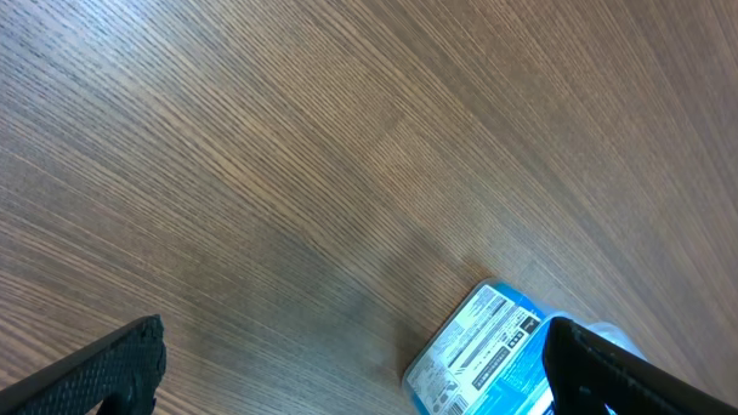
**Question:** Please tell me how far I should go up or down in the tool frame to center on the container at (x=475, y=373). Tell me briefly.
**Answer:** That's 14.9cm down, gripper frame.

